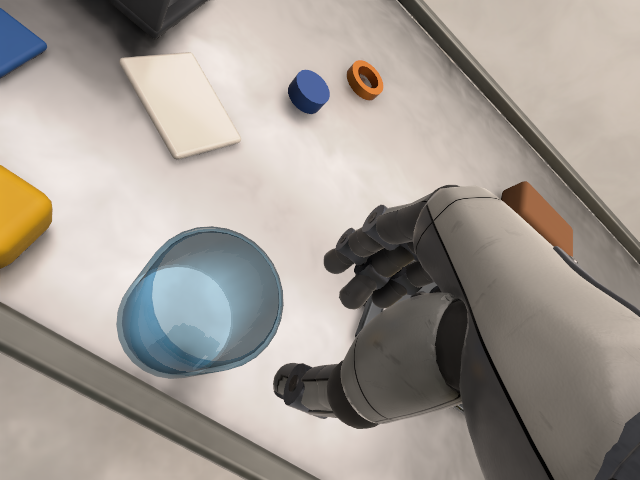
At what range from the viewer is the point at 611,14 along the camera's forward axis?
208.1 cm

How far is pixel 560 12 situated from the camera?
7.072ft

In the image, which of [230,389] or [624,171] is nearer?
[230,389]

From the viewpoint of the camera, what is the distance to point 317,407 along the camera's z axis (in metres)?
0.145

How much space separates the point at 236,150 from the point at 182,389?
8.53 inches

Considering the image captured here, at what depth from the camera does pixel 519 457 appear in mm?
67

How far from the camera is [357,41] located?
0.553 metres

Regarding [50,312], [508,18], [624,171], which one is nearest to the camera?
[50,312]

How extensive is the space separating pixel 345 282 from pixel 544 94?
270.7 cm

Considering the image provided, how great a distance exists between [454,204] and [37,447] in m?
1.104

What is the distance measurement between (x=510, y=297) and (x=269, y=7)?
1.633 ft

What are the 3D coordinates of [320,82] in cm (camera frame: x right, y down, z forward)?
(0.1, -18.0, 44.9)

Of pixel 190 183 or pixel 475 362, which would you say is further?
pixel 190 183

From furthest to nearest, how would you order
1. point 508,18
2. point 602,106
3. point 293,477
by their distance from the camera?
point 602,106
point 508,18
point 293,477

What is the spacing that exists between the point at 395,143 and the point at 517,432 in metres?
0.488

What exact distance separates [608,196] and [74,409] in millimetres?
3380

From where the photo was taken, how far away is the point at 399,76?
58.3 cm

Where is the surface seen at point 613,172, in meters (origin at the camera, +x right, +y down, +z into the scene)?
(2.025, -0.466, 2.715)

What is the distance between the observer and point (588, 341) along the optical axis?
0.069 meters

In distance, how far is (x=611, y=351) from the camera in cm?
6.6

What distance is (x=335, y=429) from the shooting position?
0.340 meters

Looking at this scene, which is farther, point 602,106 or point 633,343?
point 602,106

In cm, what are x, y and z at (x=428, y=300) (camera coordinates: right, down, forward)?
(2.8, 1.6, 10.1)
